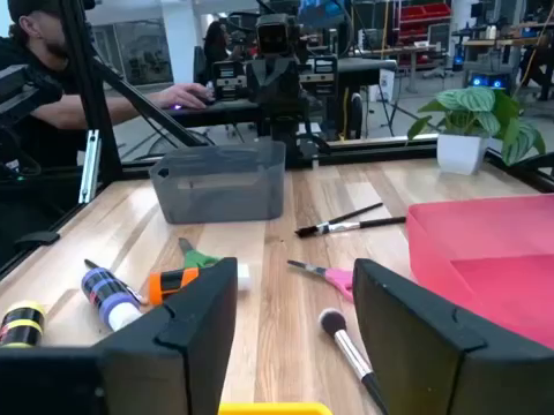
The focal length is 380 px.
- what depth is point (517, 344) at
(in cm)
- 6.2 centimeters
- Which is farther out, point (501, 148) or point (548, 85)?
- point (548, 85)
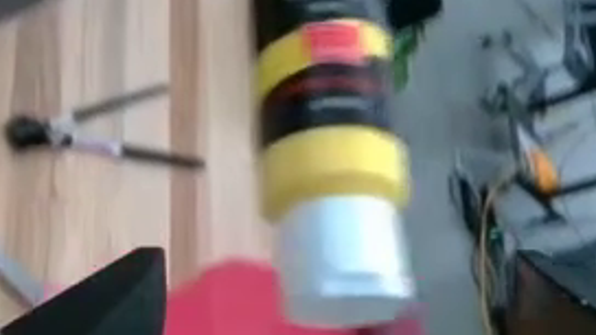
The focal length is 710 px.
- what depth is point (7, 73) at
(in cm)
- 43.5 centimeters
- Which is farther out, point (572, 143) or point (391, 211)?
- point (572, 143)
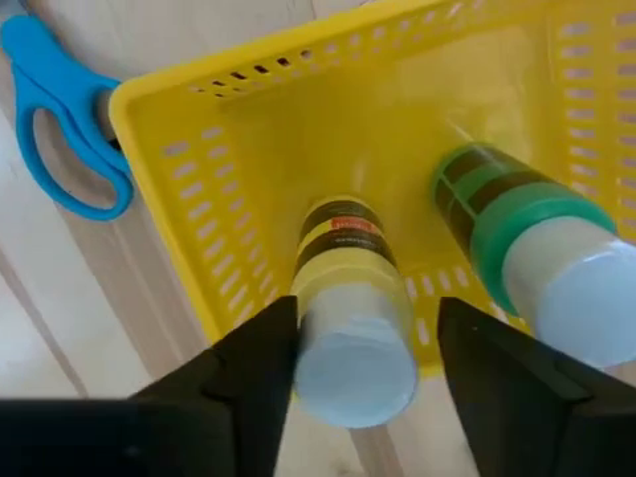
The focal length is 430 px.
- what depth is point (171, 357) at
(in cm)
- 22.0 centimeters
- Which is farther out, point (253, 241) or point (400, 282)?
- point (253, 241)
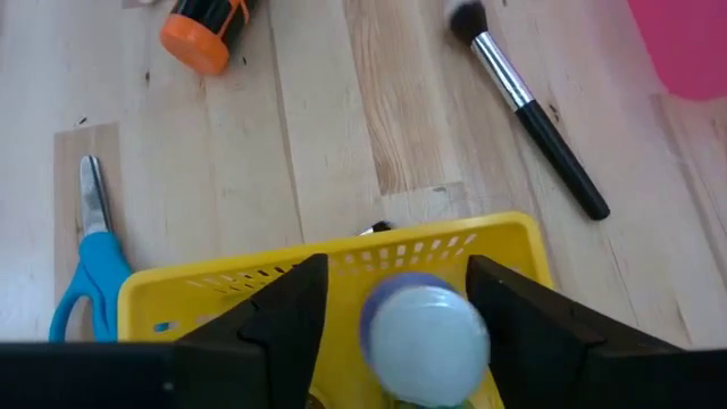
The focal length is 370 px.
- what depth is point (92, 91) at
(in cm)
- 21.5 centimeters
